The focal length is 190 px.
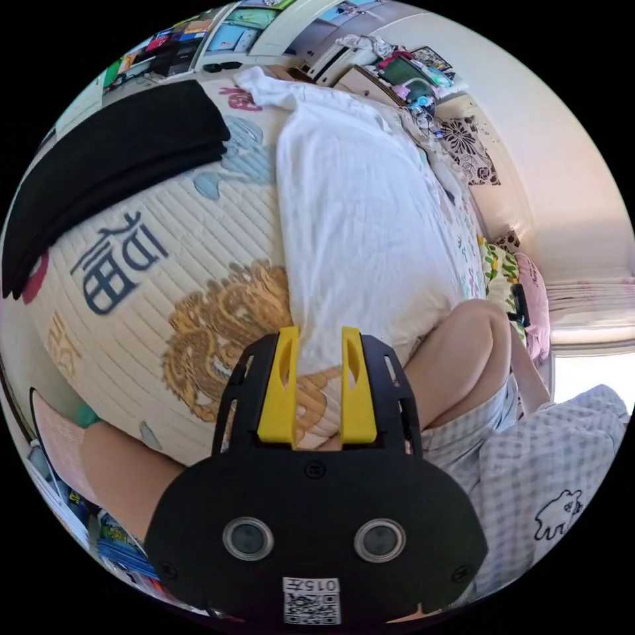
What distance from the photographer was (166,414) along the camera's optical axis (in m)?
0.093

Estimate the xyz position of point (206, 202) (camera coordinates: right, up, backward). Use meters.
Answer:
(-0.099, 0.105, -0.123)

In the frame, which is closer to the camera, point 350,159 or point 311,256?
point 311,256

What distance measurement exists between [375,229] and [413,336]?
165 millimetres

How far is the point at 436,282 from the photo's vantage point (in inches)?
12.49

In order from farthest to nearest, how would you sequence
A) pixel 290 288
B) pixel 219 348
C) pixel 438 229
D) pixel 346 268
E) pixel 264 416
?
pixel 438 229 → pixel 346 268 → pixel 290 288 → pixel 219 348 → pixel 264 416

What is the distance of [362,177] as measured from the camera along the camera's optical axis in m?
0.225

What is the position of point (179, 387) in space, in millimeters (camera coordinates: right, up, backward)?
(-98, -45, -103)

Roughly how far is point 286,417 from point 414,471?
5.0 centimetres

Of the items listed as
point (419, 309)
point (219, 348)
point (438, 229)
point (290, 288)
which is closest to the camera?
point (219, 348)

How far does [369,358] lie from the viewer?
0.303ft

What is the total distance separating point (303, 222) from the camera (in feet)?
0.564

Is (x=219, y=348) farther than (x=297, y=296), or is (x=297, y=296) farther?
(x=297, y=296)

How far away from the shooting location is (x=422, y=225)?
1.036 feet

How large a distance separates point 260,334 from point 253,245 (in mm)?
77

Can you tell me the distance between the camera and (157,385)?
0.093 m

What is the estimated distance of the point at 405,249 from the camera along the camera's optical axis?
10.35 inches

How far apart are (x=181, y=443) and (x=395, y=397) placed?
0.478 feet

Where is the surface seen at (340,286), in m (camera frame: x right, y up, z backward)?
(0.023, 0.038, -0.192)

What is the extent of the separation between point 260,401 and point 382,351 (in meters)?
0.066

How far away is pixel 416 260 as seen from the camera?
278 mm

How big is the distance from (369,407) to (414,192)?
0.461 meters
